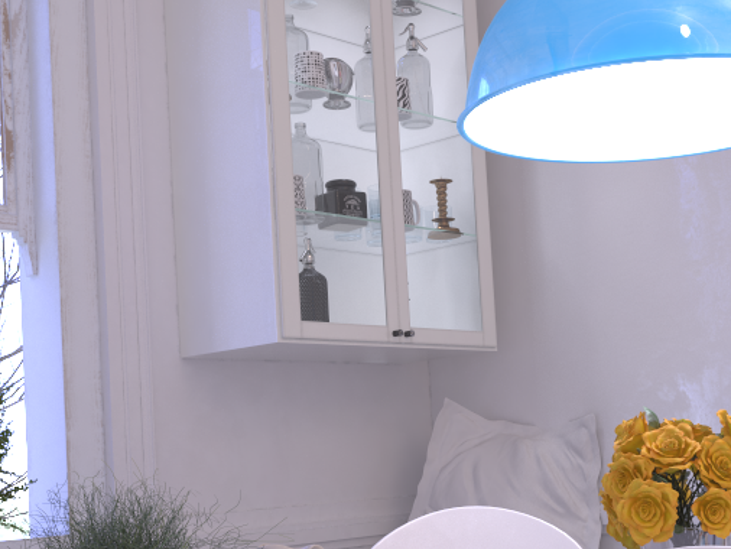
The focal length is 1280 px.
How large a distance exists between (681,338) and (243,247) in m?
1.18

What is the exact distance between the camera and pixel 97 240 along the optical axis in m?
3.31

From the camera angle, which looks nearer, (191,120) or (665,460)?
(665,460)

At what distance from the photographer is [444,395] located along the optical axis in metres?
3.99

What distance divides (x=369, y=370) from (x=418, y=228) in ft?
1.82

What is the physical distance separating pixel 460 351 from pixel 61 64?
129cm

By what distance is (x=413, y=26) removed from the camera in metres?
3.62

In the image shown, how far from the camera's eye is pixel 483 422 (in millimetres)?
3787

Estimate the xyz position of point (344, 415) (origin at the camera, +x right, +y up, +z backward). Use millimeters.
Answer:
(-61, -413, -3760)

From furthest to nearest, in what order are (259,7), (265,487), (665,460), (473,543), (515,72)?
(265,487), (259,7), (473,543), (515,72), (665,460)

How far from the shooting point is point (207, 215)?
334 cm

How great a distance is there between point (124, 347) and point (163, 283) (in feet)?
0.70

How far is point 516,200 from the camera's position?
3834 millimetres

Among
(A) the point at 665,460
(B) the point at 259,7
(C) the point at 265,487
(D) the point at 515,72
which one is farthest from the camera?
(C) the point at 265,487

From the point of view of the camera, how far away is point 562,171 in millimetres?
3717

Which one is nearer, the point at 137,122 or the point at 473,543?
the point at 473,543

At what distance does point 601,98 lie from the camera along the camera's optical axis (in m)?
2.14

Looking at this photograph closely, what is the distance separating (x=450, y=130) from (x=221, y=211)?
2.44 ft

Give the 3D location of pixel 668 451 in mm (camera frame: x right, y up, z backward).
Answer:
(368, -215, -1527)

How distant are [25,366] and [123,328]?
27 centimetres

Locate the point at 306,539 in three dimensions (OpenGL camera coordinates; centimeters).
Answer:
(-16, -74, -356)

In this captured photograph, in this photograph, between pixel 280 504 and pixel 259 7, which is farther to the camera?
pixel 280 504

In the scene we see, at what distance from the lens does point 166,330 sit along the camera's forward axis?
133 inches
